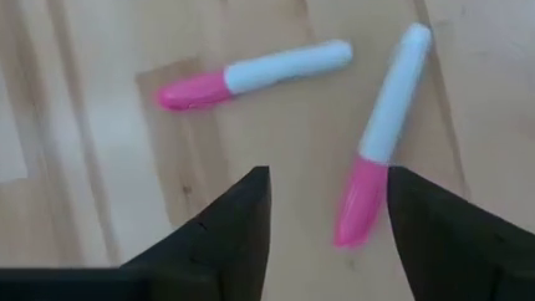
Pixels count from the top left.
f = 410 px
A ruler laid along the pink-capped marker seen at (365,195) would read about 9 centimetres.
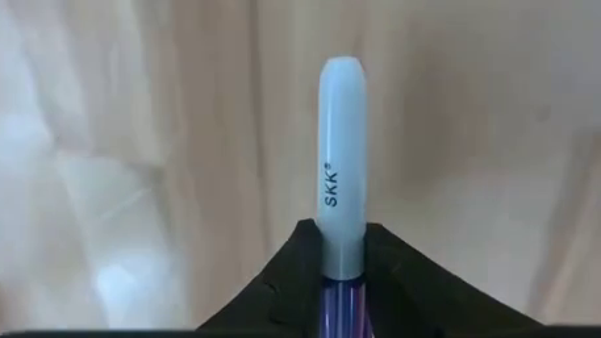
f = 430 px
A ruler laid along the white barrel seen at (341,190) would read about 5 centimetres.
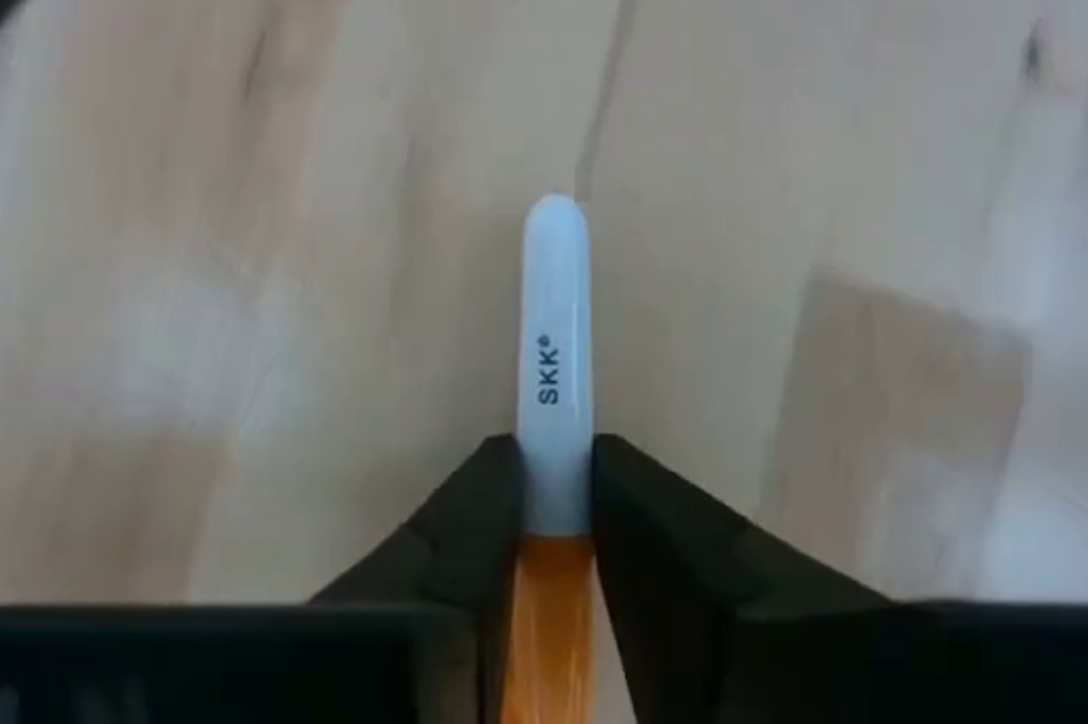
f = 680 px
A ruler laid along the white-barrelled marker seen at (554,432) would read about 5 centimetres.
